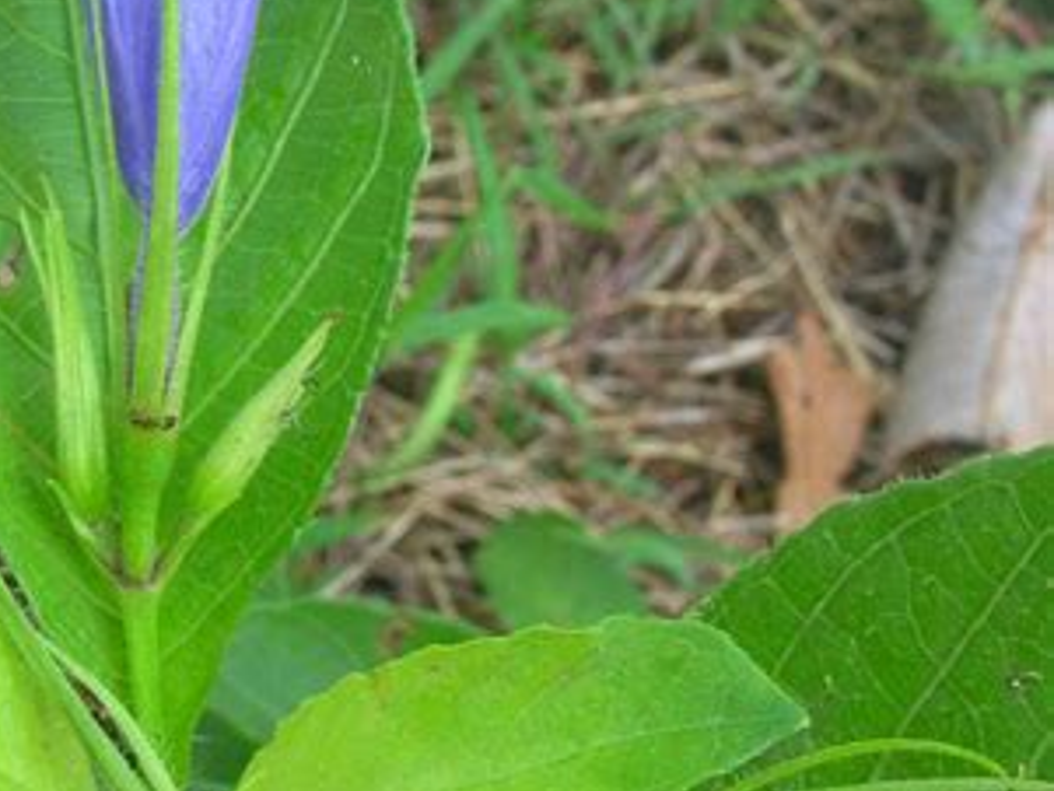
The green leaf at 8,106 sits 30.3 centimeters from the camera.
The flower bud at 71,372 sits 26.9 centimeters from the camera.
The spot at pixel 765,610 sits 29.4 centimeters from the camera.
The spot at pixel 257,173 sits 30.4 centimeters from the camera.
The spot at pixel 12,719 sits 27.2 centimeters from the camera.
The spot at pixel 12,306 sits 29.5 centimeters from the camera.
